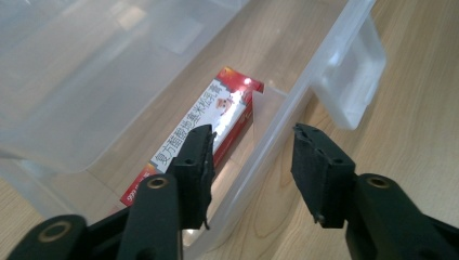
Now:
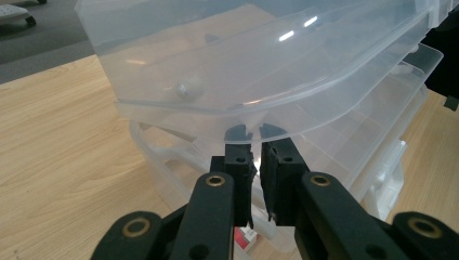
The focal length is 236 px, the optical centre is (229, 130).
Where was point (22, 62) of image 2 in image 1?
out of view
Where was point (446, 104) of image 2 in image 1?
out of view
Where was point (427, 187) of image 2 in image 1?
[431, 60]
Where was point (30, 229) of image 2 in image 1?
out of view
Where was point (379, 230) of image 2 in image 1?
on the gripper
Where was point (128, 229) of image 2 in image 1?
on the gripper
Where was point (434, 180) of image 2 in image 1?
[442, 47]
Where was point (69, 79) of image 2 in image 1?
out of view
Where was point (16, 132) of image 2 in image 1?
out of view
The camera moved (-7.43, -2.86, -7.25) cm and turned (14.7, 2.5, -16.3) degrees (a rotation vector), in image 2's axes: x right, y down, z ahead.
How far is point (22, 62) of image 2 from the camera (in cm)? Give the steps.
In image 1: out of view, so can't triangulate
Estimated depth ~ 123.5 cm
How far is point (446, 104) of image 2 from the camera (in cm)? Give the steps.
In image 1: out of view, so can't triangulate
Estimated depth ~ 44.3 cm
